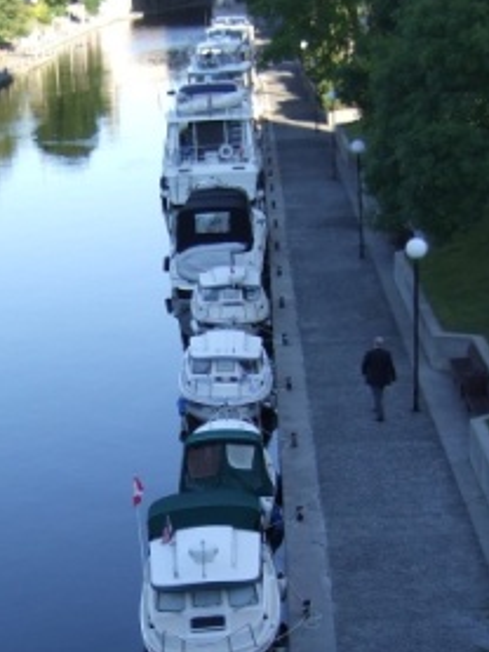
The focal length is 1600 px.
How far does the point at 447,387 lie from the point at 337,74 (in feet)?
113

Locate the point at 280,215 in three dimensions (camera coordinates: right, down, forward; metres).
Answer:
(1.30, -4.00, 58.72)

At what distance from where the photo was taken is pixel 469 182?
3801 cm

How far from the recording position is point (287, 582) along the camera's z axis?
87.2ft

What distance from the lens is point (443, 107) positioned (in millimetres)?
38912

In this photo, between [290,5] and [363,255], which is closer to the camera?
[363,255]

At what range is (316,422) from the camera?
34790 mm

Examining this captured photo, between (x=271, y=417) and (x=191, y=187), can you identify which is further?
(x=191, y=187)

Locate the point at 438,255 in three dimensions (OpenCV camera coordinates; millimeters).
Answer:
(5457, -1969, 45881)

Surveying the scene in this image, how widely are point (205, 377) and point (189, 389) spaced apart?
535mm

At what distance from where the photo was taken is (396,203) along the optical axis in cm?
4138

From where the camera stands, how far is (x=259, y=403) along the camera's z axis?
118 feet

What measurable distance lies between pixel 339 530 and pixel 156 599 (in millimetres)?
5033

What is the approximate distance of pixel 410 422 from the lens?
34177 mm

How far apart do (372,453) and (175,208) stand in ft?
78.3

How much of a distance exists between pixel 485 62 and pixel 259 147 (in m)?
34.7

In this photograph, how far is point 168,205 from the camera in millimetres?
57351

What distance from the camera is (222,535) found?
2569 cm

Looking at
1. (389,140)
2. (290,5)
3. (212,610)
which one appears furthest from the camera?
(290,5)

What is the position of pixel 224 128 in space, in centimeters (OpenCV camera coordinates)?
(-78, -747, 6131)

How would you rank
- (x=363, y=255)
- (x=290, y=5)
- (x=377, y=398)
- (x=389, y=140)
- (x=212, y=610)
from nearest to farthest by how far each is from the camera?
(x=212, y=610) → (x=377, y=398) → (x=389, y=140) → (x=363, y=255) → (x=290, y=5)

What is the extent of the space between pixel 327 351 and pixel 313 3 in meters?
35.7

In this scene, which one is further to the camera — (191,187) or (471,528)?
(191,187)
